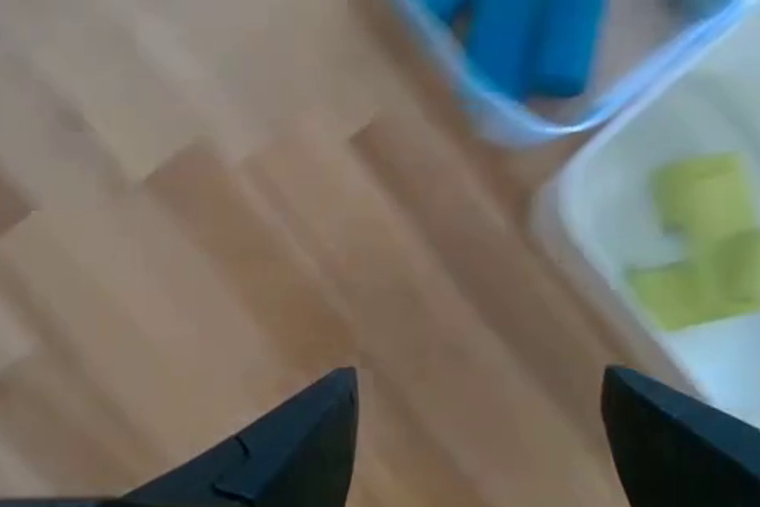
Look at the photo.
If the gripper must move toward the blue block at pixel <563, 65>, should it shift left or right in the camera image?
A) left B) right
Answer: B) right
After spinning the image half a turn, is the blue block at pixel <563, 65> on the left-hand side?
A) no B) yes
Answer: B) yes
